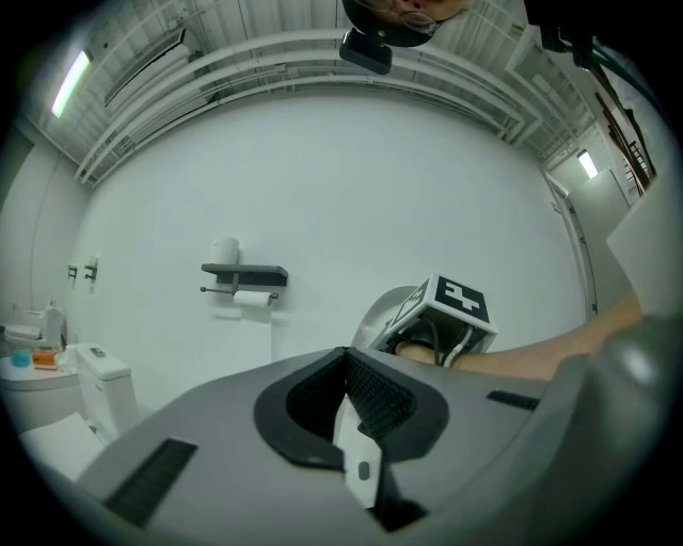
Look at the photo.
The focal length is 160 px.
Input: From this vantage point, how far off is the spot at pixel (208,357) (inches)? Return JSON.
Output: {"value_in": 17.7}
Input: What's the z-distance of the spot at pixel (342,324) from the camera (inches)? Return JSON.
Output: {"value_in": 19.9}
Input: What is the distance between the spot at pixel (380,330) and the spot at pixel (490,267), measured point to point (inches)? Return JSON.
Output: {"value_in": 25.9}
